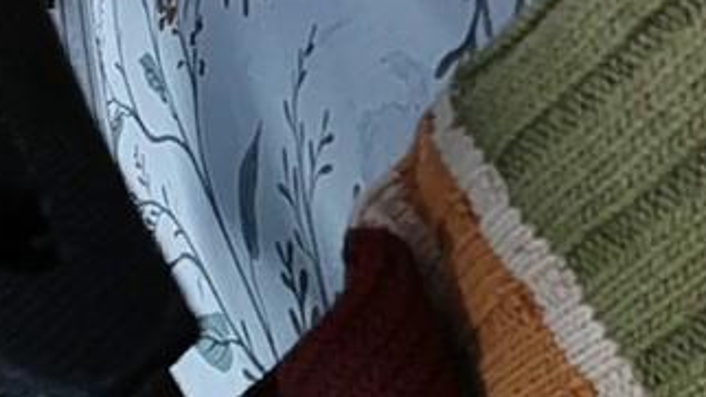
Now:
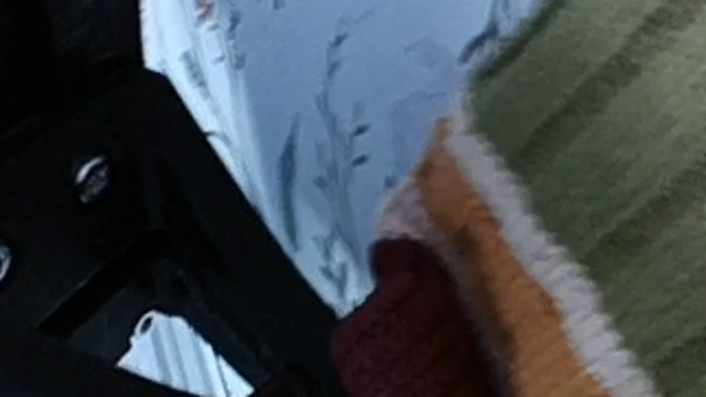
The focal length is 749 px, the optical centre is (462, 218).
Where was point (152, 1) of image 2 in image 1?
[111, 2]
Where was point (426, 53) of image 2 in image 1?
[401, 66]
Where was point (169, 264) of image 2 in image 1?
moved
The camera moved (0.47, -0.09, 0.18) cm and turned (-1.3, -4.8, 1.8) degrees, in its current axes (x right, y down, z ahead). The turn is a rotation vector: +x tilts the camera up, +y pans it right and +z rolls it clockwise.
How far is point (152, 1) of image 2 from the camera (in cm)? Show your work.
Same point in image 1: (111, 2)
Lens distortion: too large to triangulate
Depth by eye ≈ 24.5 cm
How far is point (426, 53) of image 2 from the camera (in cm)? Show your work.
Same point in image 1: (401, 66)
Lens distortion: small
Corrected for the turn = (401, 66) rotated by (1.3, 4.8, -1.8) degrees = (459, 50)
Parallax in x = 459 − 426 = 33 px
Pixels from centre = 459 − 462 = -3 px
Depth = (focal length × move right − pixels from centre × move ahead) ÷ parallax = (749 × 0.47 − (-3) × 0.18) ÷ 33 = (352.03 − (-0.54)) ÷ 33 = 352.57 ÷ 33 = 10.7 cm
